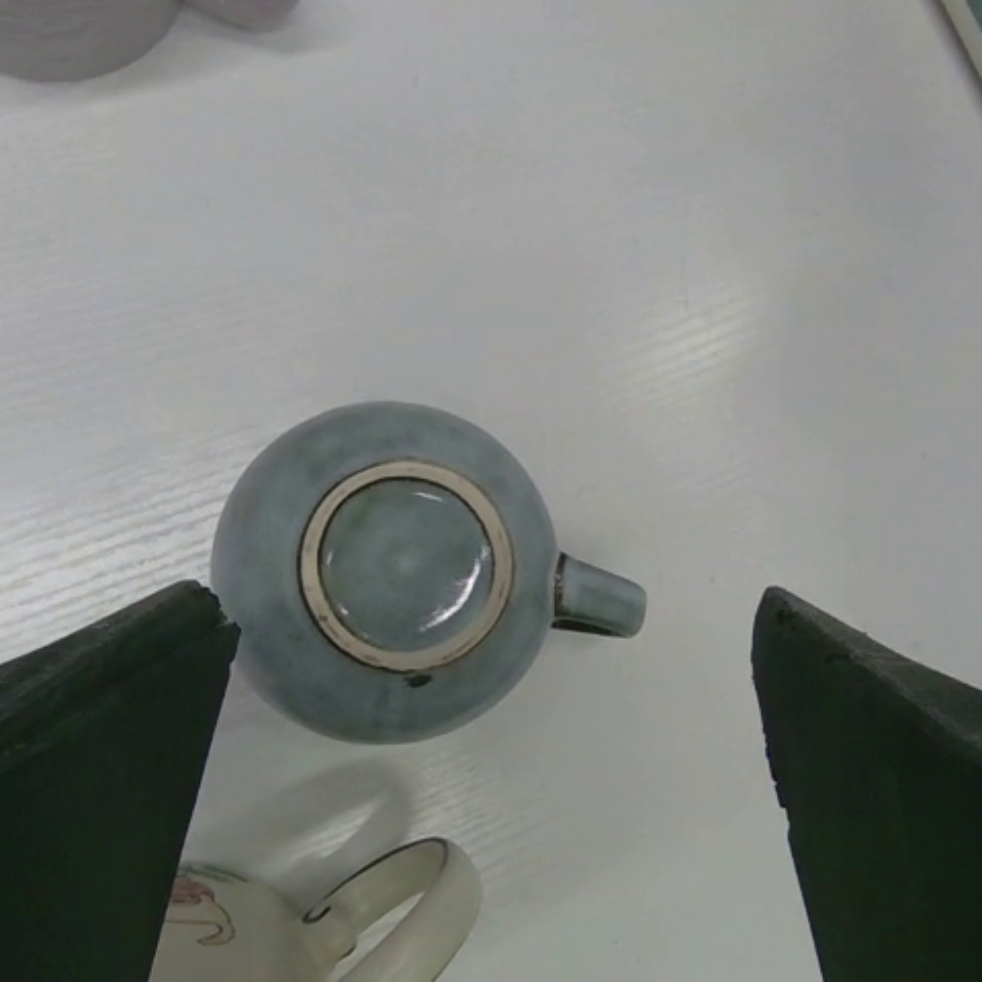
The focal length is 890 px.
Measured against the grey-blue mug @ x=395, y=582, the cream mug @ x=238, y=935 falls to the left in the image.
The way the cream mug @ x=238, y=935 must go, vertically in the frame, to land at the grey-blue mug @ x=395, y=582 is up.
